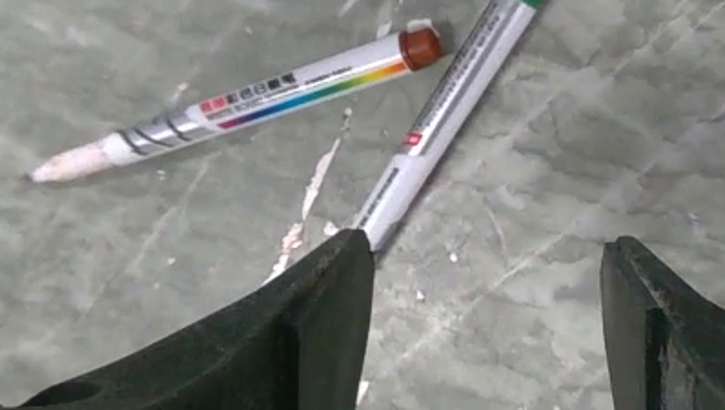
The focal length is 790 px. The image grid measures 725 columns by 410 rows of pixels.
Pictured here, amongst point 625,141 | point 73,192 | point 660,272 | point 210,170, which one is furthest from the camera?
point 73,192

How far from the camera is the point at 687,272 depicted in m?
0.188

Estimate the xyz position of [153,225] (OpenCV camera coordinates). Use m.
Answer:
(-0.059, 0.005, 0.248)

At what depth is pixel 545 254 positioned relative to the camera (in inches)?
7.95

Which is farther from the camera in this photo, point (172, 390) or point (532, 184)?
point (532, 184)

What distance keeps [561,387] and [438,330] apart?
0.037 metres

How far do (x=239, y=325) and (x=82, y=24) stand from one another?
0.169 metres

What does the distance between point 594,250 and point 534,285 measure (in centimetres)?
1.9

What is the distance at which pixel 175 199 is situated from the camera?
0.243 metres

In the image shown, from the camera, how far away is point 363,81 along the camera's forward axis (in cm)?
20.5

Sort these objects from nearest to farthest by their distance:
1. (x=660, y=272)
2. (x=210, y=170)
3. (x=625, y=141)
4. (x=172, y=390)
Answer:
(x=172, y=390) → (x=660, y=272) → (x=625, y=141) → (x=210, y=170)

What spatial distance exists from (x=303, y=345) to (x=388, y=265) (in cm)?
11.6

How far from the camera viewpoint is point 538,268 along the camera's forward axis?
0.667ft

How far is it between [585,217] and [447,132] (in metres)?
0.042

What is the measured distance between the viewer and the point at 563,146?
0.195m

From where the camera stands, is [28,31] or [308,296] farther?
[28,31]

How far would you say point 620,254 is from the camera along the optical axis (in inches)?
4.92

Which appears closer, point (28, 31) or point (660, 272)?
point (660, 272)

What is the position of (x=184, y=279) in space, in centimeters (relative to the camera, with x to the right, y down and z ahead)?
(-5.0, 2.1, 24.7)

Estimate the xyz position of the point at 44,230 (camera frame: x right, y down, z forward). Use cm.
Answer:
(-9.4, 0.7, 26.3)

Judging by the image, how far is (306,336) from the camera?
10.7 cm

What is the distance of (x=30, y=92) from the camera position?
0.843 ft

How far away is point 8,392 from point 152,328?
0.060 m
